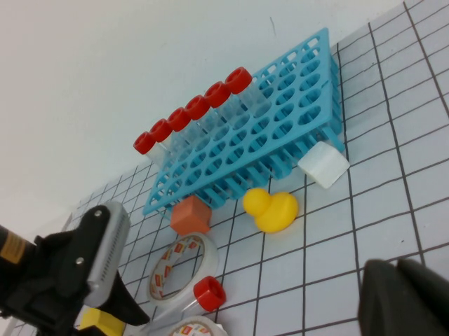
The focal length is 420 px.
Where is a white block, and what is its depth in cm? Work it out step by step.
Location: (323, 164)
Edges: (310, 150), (338, 178)
Size in the image = sqrt((338 - 310)^2 + (178 - 150)^2) = 40 px
Real size ≈ 3.8 cm
Depth = focal length * real size / size in the image = 420 * 3.8 / 40 = 39.9 cm
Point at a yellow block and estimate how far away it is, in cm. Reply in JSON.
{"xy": [109, 325], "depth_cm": 47.1}
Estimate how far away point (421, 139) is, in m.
0.38
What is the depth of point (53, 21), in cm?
67.0
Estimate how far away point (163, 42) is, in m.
0.67
